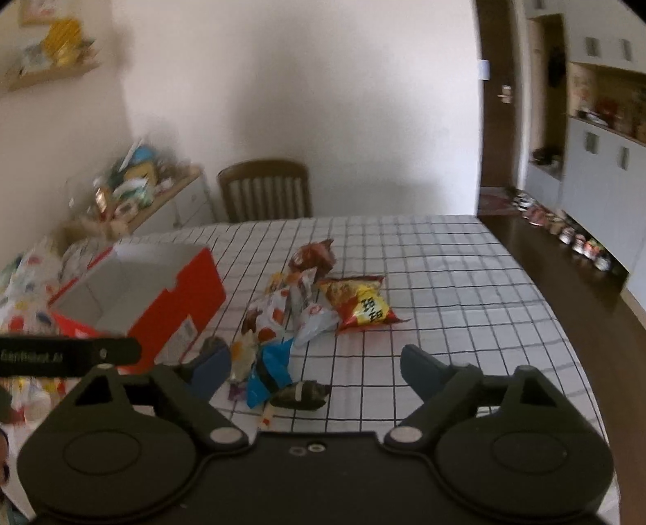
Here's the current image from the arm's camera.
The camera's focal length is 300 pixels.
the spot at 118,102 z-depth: 1.05 metres.
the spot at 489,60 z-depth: 2.10 metres.
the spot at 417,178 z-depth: 1.26 metres.
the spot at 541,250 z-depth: 1.81 metres.
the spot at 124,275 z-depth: 0.55 metres.
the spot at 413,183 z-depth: 1.28 metres.
